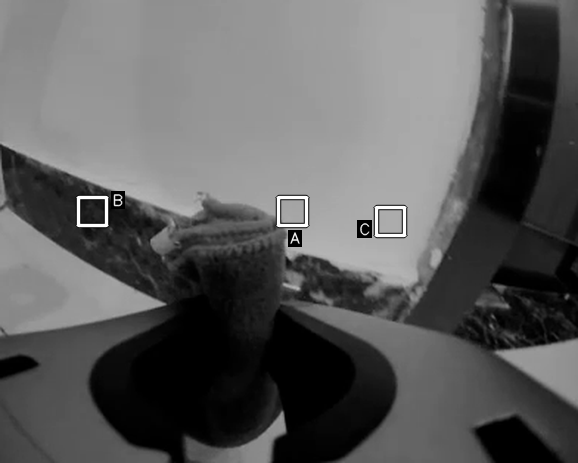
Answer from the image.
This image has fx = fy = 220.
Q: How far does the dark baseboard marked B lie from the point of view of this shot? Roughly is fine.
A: Looks like 7 in.
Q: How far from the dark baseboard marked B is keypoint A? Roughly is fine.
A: 8 in
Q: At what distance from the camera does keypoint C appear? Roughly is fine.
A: 8 in or so.
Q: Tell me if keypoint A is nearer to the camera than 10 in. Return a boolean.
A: true
